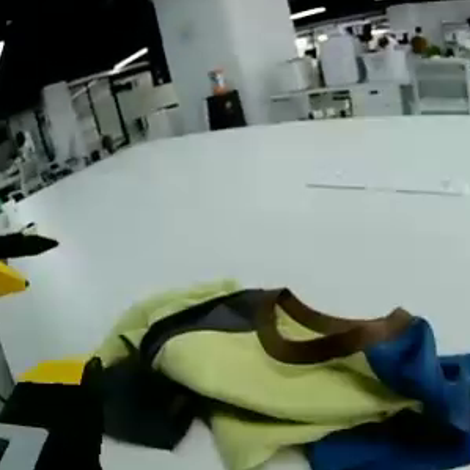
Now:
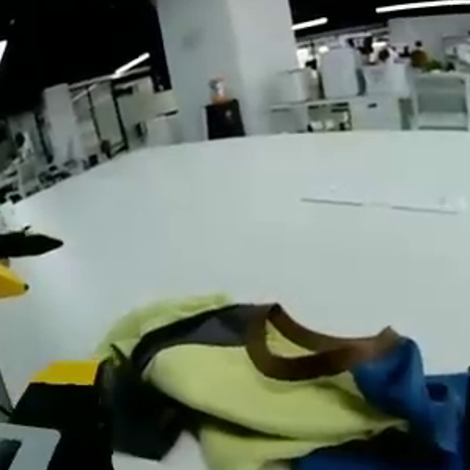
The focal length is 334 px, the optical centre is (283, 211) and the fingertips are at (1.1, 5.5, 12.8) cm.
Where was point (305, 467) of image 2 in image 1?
[319, 452]
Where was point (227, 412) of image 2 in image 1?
[239, 398]
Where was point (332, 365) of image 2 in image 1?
[344, 346]
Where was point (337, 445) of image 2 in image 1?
[350, 428]
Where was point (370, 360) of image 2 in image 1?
[382, 340]
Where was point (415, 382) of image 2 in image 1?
[428, 361]
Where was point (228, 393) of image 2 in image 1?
[239, 379]
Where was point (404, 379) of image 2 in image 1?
[418, 358]
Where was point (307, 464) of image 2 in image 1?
[321, 449]
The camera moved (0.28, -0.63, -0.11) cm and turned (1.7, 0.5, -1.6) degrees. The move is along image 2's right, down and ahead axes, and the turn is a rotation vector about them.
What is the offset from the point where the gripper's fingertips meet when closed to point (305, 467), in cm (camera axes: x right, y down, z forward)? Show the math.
Match in image 1: (319, 452)
Lens distortion: too large to triangulate
Depth by eye ≈ 16.9 cm
Right of the camera ≈ 1.4 cm
Down from the camera ≈ 16.5 cm
From the fingertips = (right, down, depth) − fingertips = (1.4, 16.5, 16.9) − (1.1, 5.5, 12.8) = (0.3, 11.0, 4.1) cm
Is that point where the fingertips would close? no
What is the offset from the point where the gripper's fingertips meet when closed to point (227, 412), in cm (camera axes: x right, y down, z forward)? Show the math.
Match in image 1: (239, 398)
Lens distortion: too large to triangulate
Depth by eye ≈ 20.3 cm
Right of the camera ≈ -4.0 cm
Down from the camera ≈ 14.2 cm
From the fingertips = (right, down, depth) − fingertips = (-4.0, 14.2, 20.3) − (1.1, 5.5, 12.8) = (-5.1, 8.7, 7.5) cm
Is that point where the fingertips would close? no
